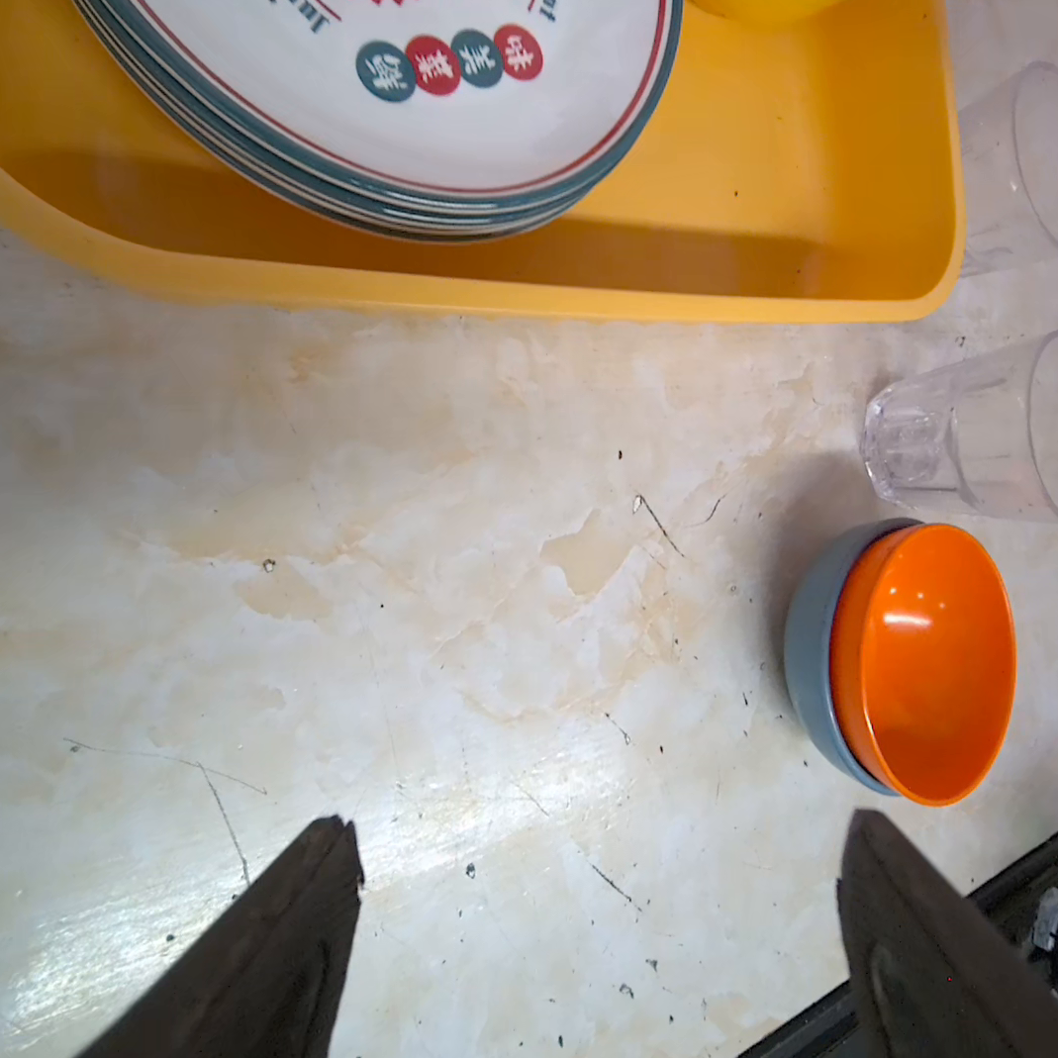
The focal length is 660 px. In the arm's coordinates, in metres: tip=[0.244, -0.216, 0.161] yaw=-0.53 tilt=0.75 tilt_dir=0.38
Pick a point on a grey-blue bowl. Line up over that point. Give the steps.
Grey-blue bowl: at (816, 602)
Spot straight below the gripper: (359, 683)
Error right in the image ≈ 0.185 m
Error up in the image ≈ 0.021 m
Image right, in the arm's axes = (cos(yaw), sin(yaw)) = (cos(-0.53), sin(-0.53)) = (0.863, -0.506)
Image up, in the arm's axes = (-sin(yaw), cos(yaw)) = (0.506, 0.863)
Move = error right × image right + error up × image up = 0.185 × (0.863, -0.506) + 0.021 × (0.506, 0.863) = (0.170, -0.075) m
New position = tip + move = (0.244, -0.216) + (0.170, -0.075) = (0.414, -0.291) m
Length of the move = √(0.170² + (-0.075)²) = 0.186 m
Lined up already (within 0.02 m)? 0.186 ≥ 0.02, so no
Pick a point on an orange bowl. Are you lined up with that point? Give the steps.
Orange bowl: at (921, 623)
Spot straight below the gripper: (359, 683)
Error right in the image ≈ 0.267 m
Error up in the image ≈ 0.008 m
Image right, in the arm's axes = (cos(yaw), sin(yaw)) = (cos(-0.53), sin(-0.53)) = (0.863, -0.506)
Image up, in the arm's axes = (-sin(yaw), cos(yaw)) = (0.506, 0.863)
Move = error right × image right + error up × image up = 0.267 × (0.863, -0.506) + 0.008 × (0.506, 0.863) = (0.234, -0.128) m
New position = tip + move = (0.244, -0.216) + (0.234, -0.128) = (0.478, -0.344) m
Length of the move = √(0.234² + (-0.128)²) = 0.267 m
Lined up (within 0.02 m)? 0.267 ≥ 0.02, so no
